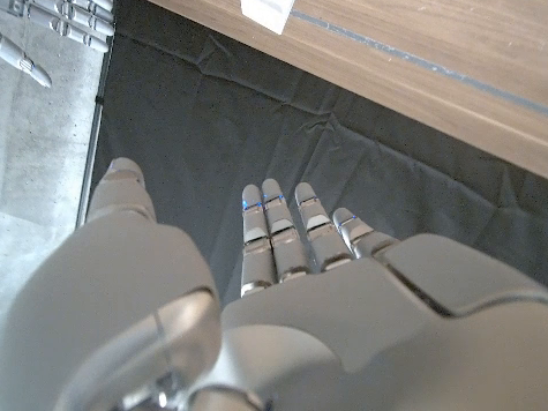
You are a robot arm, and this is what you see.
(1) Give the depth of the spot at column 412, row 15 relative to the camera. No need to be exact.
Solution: 27 centimeters
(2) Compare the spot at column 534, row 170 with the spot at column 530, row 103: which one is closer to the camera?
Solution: the spot at column 530, row 103
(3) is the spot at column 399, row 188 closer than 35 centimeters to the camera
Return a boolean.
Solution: false
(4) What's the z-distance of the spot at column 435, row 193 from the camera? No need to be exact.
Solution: 59 centimeters
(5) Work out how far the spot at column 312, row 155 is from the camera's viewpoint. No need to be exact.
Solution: 67 centimeters
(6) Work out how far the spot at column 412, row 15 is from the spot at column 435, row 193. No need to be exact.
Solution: 41 centimeters
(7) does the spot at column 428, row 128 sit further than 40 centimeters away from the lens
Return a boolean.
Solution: true
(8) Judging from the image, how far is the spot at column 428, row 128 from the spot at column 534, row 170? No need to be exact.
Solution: 20 centimeters
